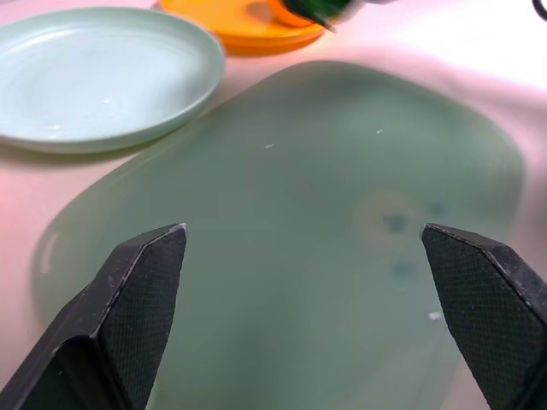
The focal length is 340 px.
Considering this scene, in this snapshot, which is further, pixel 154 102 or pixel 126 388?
pixel 154 102

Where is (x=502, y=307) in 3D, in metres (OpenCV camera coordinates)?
(0.046, 0.020, 0.067)

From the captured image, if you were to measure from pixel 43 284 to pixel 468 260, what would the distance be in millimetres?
181

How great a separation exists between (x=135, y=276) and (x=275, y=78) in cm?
26.4

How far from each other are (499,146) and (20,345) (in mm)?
322

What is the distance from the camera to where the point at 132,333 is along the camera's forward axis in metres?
0.066

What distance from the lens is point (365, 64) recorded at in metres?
0.327

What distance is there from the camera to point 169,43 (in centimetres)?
32.0

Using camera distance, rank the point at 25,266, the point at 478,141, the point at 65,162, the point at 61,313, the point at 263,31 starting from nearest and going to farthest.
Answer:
the point at 61,313 < the point at 25,266 < the point at 65,162 < the point at 478,141 < the point at 263,31

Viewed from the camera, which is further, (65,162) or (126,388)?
(65,162)

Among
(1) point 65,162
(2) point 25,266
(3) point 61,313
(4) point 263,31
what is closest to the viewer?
(3) point 61,313

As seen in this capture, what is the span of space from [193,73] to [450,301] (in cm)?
27.3

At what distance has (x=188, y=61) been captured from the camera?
0.994ft

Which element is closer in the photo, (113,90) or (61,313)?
(61,313)

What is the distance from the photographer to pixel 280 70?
0.307 m

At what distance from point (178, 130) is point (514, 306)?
0.225m

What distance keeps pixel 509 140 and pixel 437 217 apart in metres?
0.117

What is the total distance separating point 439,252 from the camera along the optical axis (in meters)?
0.093

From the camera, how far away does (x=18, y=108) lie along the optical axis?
0.809 feet

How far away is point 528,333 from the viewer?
60 millimetres

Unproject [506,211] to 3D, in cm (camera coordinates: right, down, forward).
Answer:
(14.9, 0.3, 21.3)

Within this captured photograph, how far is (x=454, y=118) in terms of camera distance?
0.274m

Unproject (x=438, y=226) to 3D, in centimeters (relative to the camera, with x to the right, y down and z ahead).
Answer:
(4.7, 0.6, 9.6)
